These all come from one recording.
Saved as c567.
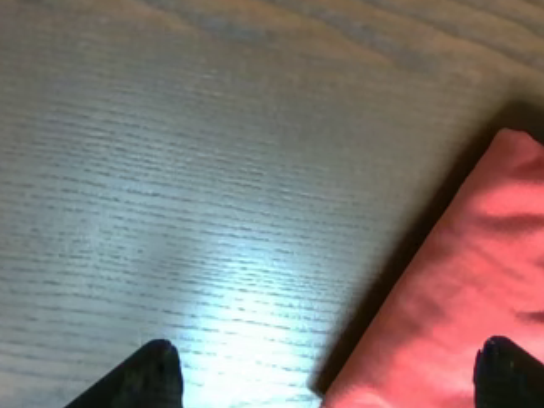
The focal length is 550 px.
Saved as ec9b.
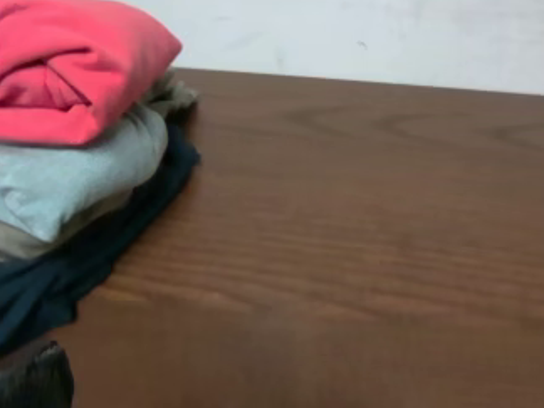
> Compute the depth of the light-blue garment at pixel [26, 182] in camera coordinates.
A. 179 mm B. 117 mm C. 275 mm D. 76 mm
C. 275 mm
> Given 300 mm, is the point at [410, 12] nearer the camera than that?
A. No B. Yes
A. No
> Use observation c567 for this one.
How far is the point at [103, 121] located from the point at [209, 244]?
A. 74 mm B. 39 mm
A. 74 mm
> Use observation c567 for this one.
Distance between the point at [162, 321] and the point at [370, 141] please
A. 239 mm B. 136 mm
B. 136 mm
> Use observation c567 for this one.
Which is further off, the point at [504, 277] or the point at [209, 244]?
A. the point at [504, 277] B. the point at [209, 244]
B. the point at [209, 244]
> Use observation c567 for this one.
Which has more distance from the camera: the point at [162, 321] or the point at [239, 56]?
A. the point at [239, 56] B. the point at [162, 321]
B. the point at [162, 321]
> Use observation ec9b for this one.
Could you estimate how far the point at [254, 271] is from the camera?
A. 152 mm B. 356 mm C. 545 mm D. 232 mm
B. 356 mm
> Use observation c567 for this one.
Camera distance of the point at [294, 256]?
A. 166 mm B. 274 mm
B. 274 mm
